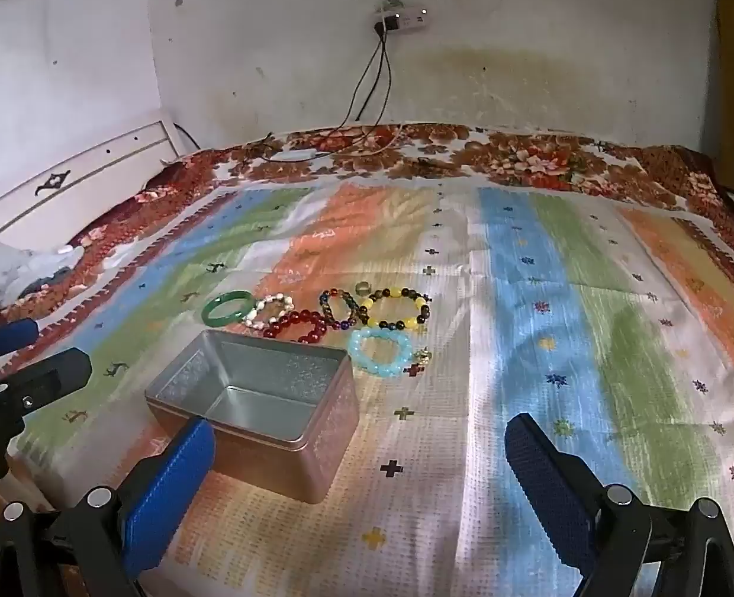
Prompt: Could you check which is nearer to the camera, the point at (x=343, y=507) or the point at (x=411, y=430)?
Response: The point at (x=343, y=507).

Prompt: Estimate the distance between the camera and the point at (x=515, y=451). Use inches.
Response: 4.1in.

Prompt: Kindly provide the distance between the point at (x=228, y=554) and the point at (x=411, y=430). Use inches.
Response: 6.5in.

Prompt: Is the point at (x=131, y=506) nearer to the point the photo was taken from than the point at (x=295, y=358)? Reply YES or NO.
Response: YES.

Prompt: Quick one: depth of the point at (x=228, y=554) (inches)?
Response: 7.2in.

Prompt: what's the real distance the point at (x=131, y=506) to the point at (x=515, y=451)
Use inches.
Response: 4.4in.

